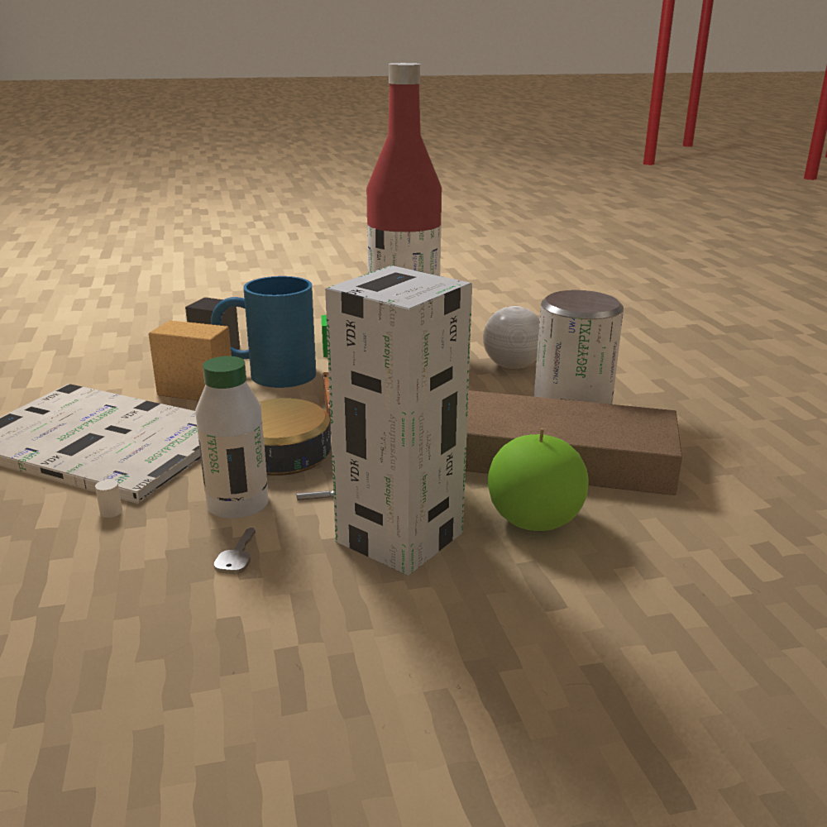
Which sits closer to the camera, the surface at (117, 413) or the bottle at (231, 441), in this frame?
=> The bottle at (231, 441), I think.
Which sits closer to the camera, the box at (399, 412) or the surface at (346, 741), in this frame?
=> The surface at (346, 741), I think.
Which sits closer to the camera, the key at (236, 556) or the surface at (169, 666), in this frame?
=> The surface at (169, 666), I think.
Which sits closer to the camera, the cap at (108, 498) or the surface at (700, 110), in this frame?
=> The cap at (108, 498), I think.
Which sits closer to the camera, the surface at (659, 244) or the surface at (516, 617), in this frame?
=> The surface at (516, 617), I think.
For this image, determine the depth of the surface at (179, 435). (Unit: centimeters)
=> Depth: 73.3cm.
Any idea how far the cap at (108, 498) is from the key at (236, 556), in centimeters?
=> It's about 11.8cm.
